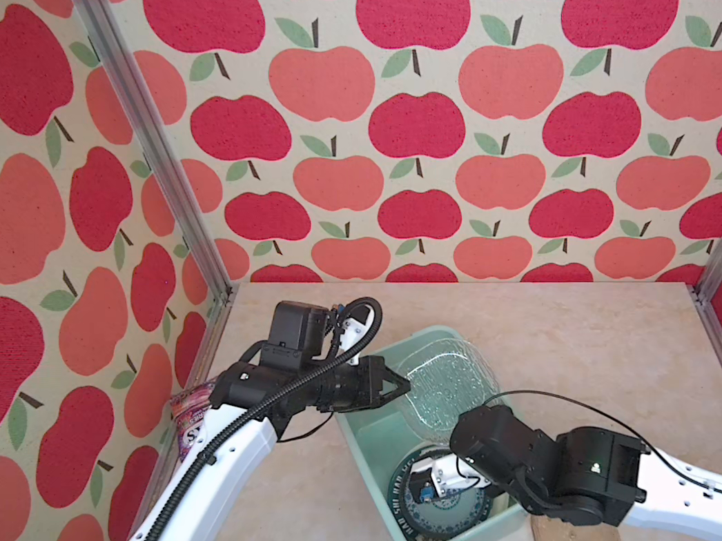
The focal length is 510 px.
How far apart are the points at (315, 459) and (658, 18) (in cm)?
97.1
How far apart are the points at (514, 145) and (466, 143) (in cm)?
9.4
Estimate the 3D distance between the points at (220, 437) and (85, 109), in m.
0.65
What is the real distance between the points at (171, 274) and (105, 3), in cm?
48.1
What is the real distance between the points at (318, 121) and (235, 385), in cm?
63.8
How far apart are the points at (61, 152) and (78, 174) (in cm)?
4.3
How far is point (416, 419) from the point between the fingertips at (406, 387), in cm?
5.2
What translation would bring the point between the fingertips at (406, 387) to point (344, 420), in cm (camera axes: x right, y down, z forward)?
-9.9, 5.6, 4.3
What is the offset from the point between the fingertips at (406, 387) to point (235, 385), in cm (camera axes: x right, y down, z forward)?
-16.4, -2.4, -21.8
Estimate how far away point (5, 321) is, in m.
0.64
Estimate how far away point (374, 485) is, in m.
0.72
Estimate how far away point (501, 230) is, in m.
1.15
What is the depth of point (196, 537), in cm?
43.3
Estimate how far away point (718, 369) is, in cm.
108.9
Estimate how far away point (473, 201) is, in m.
1.10
